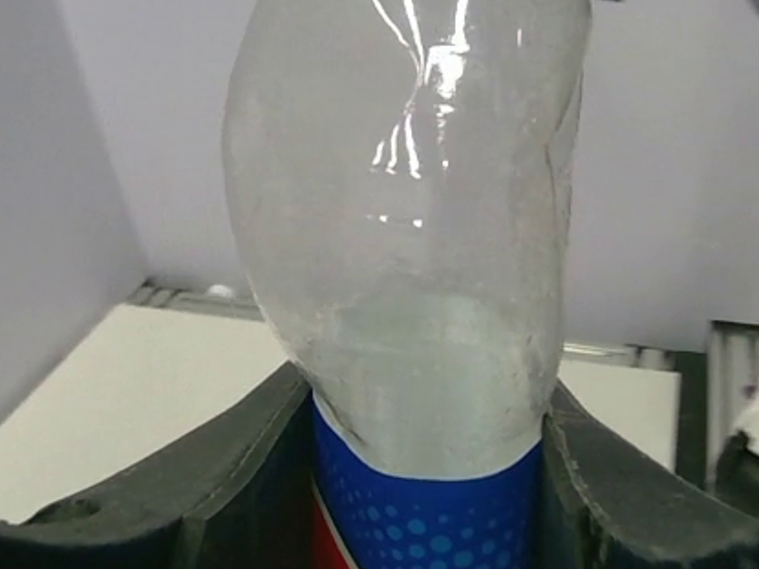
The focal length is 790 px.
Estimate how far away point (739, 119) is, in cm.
74.5
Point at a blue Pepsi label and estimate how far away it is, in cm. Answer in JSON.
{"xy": [419, 560], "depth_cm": 9.3}
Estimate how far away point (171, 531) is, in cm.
6.4
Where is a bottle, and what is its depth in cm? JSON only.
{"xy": [405, 81], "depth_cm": 8.7}
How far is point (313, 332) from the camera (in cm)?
9.2
